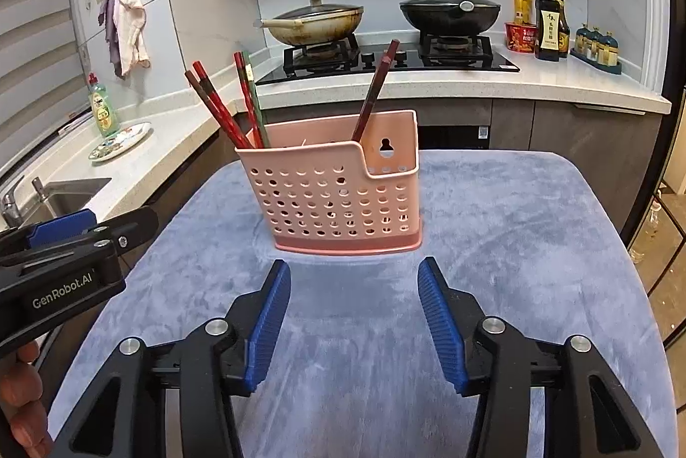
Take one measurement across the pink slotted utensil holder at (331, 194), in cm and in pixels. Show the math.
Actual span ~ 15.9 cm
Edge pixels: (324, 117), (337, 254)
Span in pixels = sqrt((337 - 324)**2 + (254 - 117)**2) = 138 px
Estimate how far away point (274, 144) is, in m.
0.35
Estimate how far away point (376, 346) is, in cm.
25.7
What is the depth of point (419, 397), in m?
0.21
